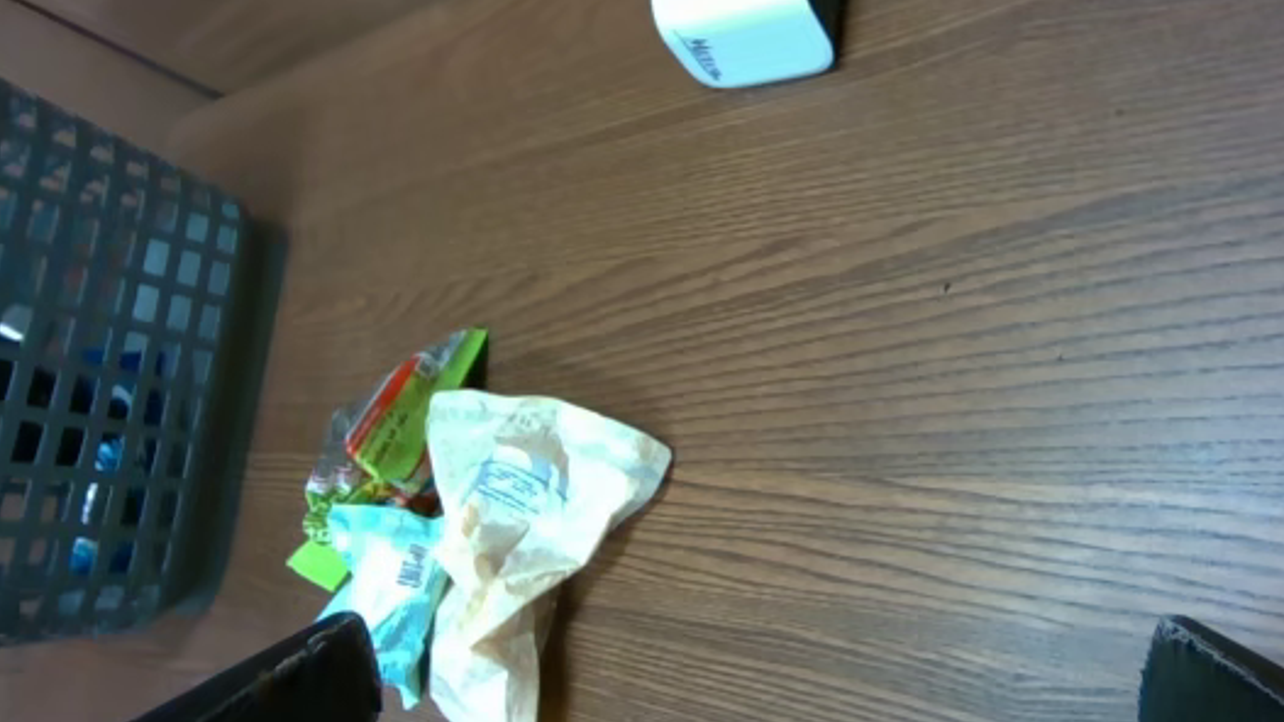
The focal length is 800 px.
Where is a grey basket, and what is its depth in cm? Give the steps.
Location: (130, 269)
Edge pixels: (129, 147), (129, 628)
Size in the image = 628 - 147 = 481 px
True size ≈ 35.2 cm
Depth = focal length * true size / size in the image = 800 * 35.2 / 481 = 58.5 cm
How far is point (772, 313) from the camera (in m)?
0.401
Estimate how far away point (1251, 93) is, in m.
0.307
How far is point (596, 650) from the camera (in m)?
0.410
